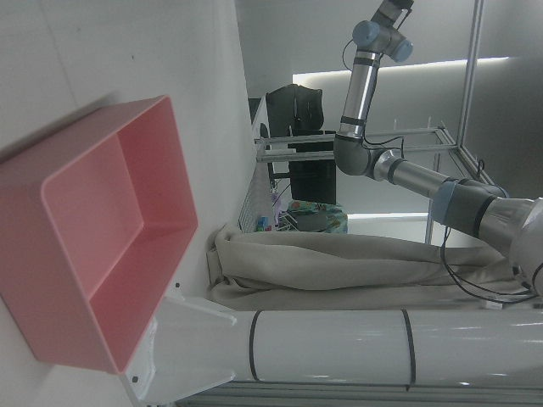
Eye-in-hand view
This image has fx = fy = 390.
From the look of it, the spot at pixel (381, 22) is one hundred twenty-six centimetres from the camera.
Checking the spot at pixel (511, 206) against the spot at pixel (405, 256), the farther from the camera turns out to be the spot at pixel (405, 256).
Between the spot at pixel (287, 244) and the spot at pixel (504, 247), the lens is nearest to the spot at pixel (504, 247).
The picture puts the spot at pixel (506, 283) at a depth of one hundred one centimetres.
Between the spot at pixel (405, 256) and the spot at pixel (506, 283), the distance is twenty-five centimetres.
The spot at pixel (469, 281) has a depth from the camera of one hundred one centimetres.
The direct distance between the spot at pixel (381, 22) and the spot at pixel (504, 247) works out to seventy-nine centimetres.
